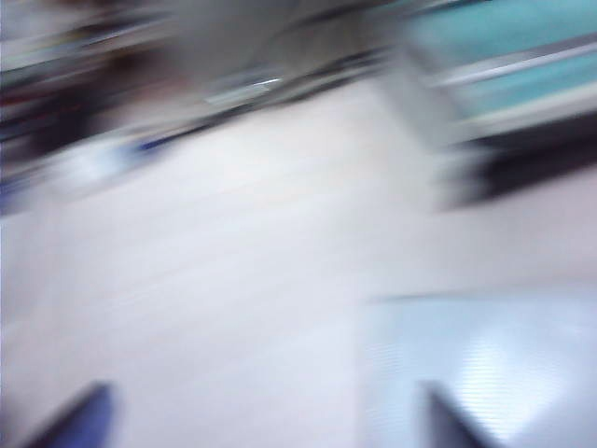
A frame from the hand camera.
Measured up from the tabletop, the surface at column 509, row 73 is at 9.9 cm.
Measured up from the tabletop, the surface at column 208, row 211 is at 0.0 cm.
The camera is 29.3 cm above the tabletop.
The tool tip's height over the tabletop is 19.6 cm.
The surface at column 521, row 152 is 4.0 cm above the tabletop.
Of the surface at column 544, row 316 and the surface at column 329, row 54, the surface at column 544, row 316 is lower.
